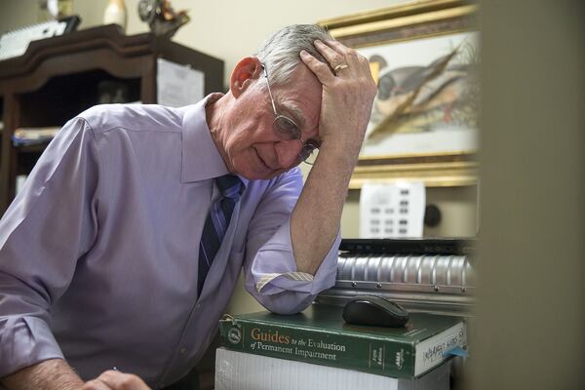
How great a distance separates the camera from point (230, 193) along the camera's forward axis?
1021 mm

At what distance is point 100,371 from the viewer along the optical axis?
0.96 metres

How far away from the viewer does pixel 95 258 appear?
0.88 m

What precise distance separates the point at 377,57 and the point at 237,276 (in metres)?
0.88

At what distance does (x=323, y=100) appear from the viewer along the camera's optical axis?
3.15ft

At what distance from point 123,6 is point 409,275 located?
1.78m

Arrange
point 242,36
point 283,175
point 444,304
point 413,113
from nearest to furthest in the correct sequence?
1. point 444,304
2. point 283,175
3. point 413,113
4. point 242,36

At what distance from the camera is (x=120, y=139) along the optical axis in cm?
91

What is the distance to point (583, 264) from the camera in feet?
0.67

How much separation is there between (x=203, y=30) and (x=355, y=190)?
0.87 m

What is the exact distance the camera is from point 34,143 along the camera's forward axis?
6.48 ft

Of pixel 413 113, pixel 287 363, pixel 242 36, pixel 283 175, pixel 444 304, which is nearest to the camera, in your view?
pixel 287 363

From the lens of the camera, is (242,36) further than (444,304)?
Yes

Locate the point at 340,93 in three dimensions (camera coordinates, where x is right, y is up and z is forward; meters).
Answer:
(0.08, 0.18, 0.97)

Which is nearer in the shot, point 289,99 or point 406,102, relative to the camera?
point 289,99

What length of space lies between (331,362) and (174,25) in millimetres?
1543

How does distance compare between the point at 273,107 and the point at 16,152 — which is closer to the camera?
the point at 273,107

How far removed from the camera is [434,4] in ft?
5.06

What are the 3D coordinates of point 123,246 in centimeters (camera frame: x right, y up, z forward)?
(-27, -8, 89)

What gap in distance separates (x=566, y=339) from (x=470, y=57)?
118 mm

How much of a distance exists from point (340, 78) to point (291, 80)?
0.11 meters

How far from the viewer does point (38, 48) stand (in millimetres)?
1964

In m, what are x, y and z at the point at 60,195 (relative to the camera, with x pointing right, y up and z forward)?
(-0.35, 0.00, 0.82)
